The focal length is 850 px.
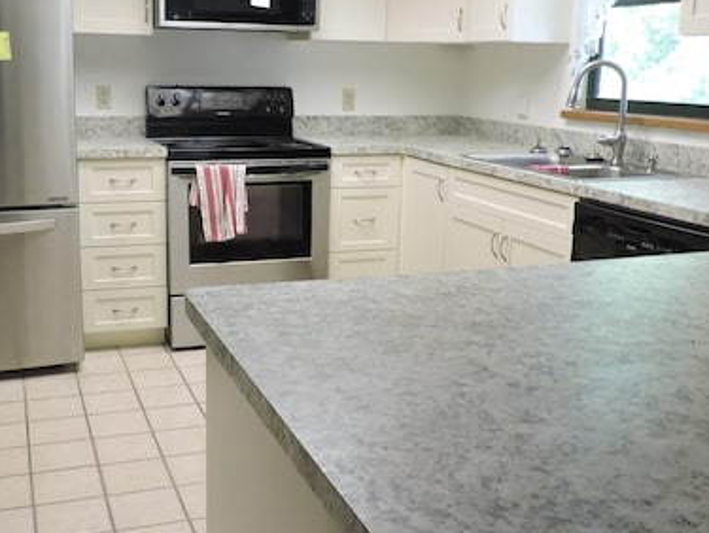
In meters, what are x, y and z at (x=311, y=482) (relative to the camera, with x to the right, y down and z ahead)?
(-0.04, 0.20, 0.78)

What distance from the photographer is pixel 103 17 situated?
12.1 feet

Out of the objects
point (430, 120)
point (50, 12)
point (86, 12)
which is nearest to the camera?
point (50, 12)

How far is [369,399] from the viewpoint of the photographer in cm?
92

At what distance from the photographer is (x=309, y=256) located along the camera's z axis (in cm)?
396

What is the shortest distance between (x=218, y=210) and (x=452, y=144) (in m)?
1.27

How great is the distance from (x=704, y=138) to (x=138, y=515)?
2404mm

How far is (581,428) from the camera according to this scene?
2.84ft

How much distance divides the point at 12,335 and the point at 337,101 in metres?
2.07

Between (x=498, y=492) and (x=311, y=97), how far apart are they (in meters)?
3.85

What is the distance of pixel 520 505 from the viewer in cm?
71

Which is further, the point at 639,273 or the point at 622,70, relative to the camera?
the point at 622,70

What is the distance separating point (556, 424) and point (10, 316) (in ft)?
9.48

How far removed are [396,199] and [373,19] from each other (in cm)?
90

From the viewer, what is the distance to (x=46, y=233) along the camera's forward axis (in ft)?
10.7

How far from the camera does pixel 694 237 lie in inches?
96.5

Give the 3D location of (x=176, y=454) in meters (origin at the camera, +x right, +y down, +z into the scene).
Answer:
(-0.59, 0.62, 2.79)

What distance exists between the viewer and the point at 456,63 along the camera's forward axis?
468 centimetres

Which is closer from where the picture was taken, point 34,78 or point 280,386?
point 280,386

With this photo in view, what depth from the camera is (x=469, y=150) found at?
155 inches

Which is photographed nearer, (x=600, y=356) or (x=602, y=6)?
(x=600, y=356)

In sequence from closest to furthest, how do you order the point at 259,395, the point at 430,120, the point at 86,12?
the point at 259,395, the point at 86,12, the point at 430,120

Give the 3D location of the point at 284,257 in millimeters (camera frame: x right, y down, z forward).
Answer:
(-325, -40, 3912)
